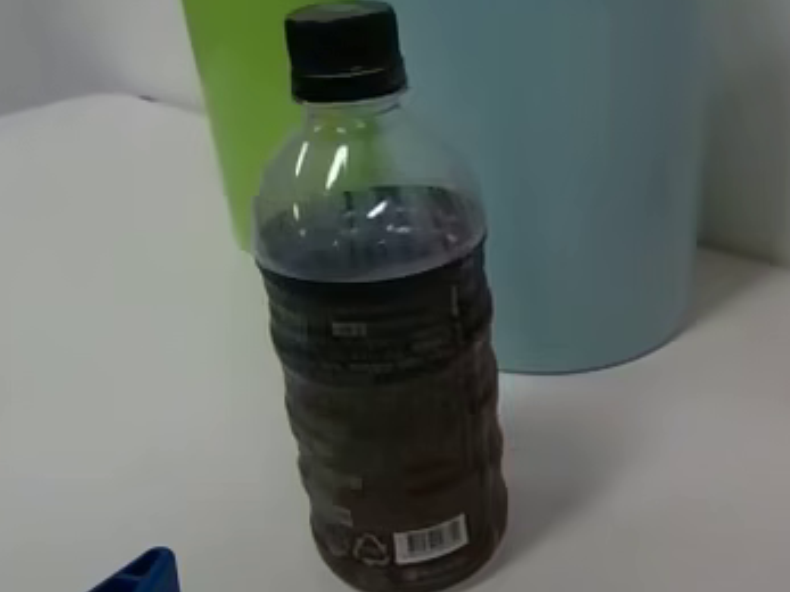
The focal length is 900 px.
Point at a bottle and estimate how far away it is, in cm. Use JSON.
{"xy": [372, 262], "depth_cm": 23.7}
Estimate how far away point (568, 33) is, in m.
0.335
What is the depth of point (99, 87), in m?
0.919
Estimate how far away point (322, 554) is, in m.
0.301
